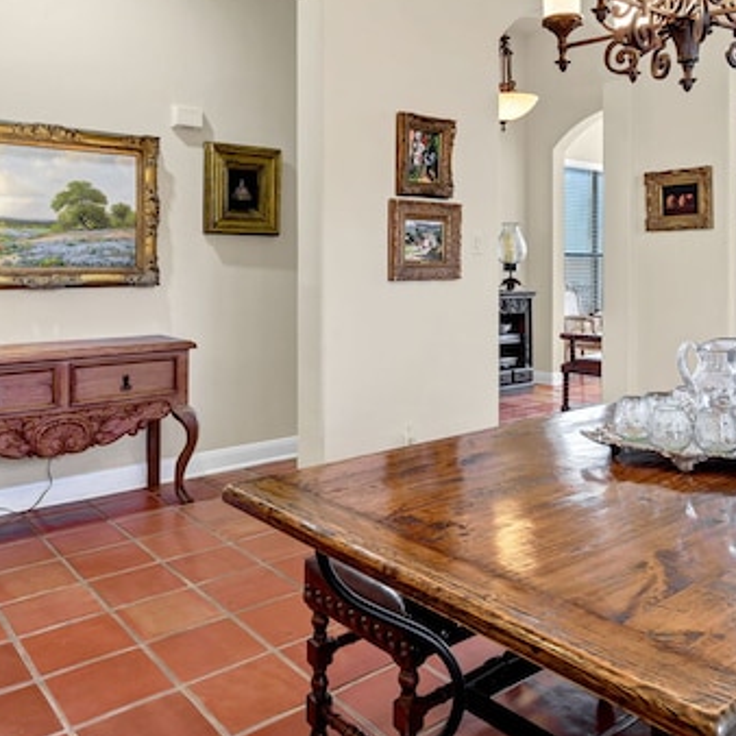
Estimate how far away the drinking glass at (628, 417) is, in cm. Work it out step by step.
Opposite edges: (628, 395), (628, 440)
Actual span ≈ 10.5 cm
Span in pixels = 440 - 395 = 45 px
Focal length ≈ 760 px
Distance from the camera = focal length * actual span / span in pixels = 760 * 10.5 / 45 = 177.3 cm
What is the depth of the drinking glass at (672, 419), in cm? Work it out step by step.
Opposite edges: (672, 393), (672, 453)
Actual span ≈ 13.3 cm
Span in pixels = 453 - 393 = 60 px
Distance from the camera = focal length * actual span / span in pixels = 760 * 13.3 / 60 = 168.5 cm
